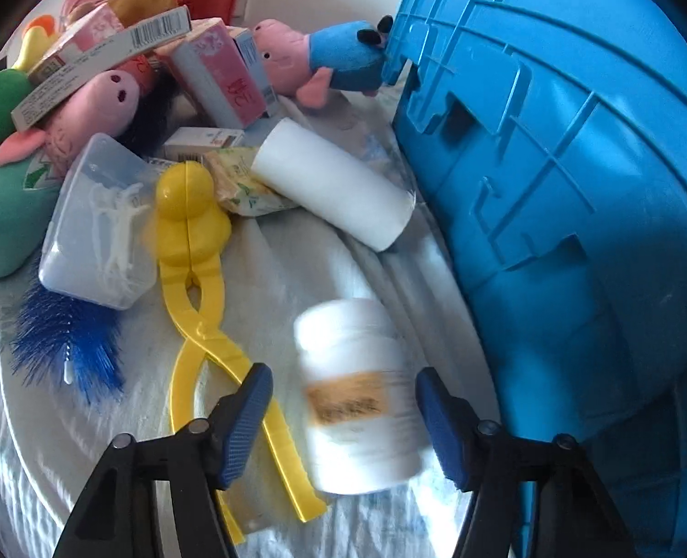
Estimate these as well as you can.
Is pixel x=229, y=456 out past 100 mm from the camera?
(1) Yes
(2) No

2

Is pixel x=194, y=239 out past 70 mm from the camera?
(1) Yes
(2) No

1

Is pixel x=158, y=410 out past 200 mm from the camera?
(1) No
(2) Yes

1

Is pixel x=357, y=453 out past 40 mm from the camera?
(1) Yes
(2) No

1

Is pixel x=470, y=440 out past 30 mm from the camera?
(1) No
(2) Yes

2

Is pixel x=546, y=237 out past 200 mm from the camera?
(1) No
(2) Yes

1

